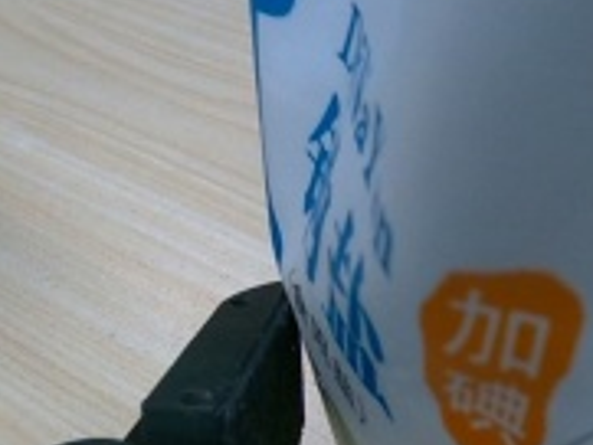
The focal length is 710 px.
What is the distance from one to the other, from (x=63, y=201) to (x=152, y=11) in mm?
116

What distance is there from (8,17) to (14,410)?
196 mm

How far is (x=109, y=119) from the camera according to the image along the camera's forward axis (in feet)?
0.86

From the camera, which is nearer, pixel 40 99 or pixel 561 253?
pixel 561 253

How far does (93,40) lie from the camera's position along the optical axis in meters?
0.30

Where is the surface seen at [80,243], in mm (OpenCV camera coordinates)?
(-60, 7, 218)

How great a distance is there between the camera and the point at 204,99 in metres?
0.27

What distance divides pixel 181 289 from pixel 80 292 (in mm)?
27

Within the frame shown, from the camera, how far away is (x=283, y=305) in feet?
0.29

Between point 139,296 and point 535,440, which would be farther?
point 139,296

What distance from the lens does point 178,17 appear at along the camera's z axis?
0.31 metres

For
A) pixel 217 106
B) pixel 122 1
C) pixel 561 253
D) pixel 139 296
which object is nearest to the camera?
pixel 561 253

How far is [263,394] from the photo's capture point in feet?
0.26

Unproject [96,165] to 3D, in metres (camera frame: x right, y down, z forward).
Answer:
(-0.062, -0.017, 0.244)

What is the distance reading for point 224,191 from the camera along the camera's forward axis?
22.9cm

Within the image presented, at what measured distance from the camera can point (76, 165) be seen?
24.5 cm

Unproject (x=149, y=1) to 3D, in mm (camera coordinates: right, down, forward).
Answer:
(-59, -91, 322)

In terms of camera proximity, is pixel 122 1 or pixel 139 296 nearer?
pixel 139 296

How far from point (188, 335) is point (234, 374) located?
117 millimetres

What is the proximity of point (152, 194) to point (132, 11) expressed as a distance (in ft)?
0.39

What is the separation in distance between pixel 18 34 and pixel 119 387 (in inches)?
7.23

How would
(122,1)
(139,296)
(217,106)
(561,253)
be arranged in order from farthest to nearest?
(122,1), (217,106), (139,296), (561,253)

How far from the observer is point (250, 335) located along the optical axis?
3.26 inches
